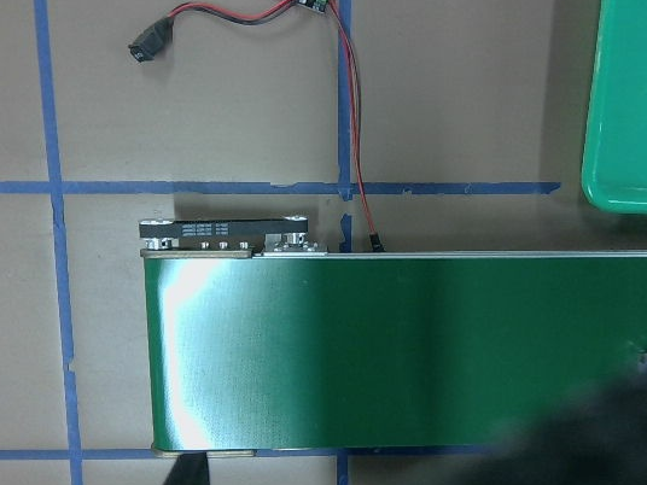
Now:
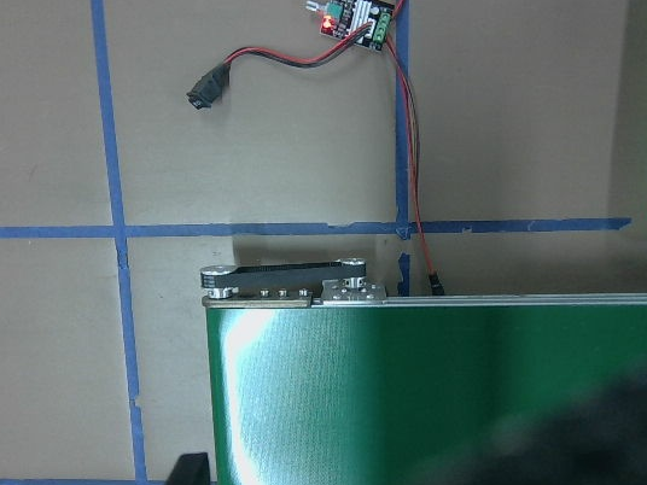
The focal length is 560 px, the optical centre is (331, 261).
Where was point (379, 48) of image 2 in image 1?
[322, 10]
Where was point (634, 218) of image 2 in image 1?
[563, 183]
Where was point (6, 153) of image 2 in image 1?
out of view
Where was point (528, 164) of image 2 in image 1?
[464, 128]
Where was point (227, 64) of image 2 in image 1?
[170, 18]
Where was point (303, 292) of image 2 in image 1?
[244, 245]
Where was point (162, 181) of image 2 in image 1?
[101, 136]
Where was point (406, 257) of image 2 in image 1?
[348, 218]
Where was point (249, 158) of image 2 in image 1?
[191, 115]
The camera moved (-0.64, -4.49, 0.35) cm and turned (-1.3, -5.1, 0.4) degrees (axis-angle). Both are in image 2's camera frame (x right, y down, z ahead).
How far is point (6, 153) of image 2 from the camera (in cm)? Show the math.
Match in image 1: out of view, so can't triangulate
Depth ≈ 47.0 cm
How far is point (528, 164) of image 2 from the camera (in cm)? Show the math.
Match in image 1: (464, 128)
Lens distortion: small
With the camera's turn undone = (464, 128) rotated by (1.3, 5.1, -0.4) degrees = (518, 110)
Disparity in y = 110 - 164 = -54 px
Pixels from centre = 110 - 261 = -151 px
Depth = (focal length × move down - pixels from centre × move ahead) / disparity = (560 × (-4.49) - (-151) × 0.35) / (-54) = (-2514.4 - (-52.85)) / (-54) = -2461.55 / (-54) = 45.6 cm
